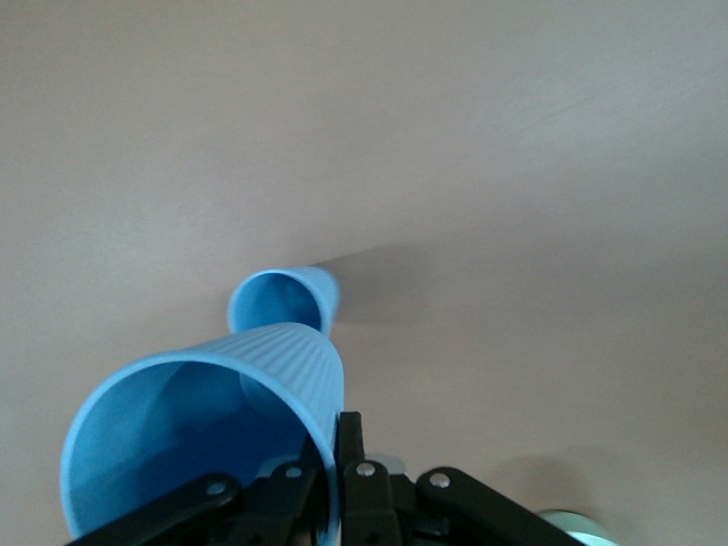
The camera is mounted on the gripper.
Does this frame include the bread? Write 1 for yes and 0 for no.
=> 0
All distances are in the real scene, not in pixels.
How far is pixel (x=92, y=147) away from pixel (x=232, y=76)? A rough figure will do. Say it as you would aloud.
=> Seventeen centimetres.
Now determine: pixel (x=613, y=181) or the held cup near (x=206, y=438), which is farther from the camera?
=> Pixel (x=613, y=181).
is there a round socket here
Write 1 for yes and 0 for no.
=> 0
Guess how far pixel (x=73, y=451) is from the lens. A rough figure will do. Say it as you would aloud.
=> Thirteen centimetres.
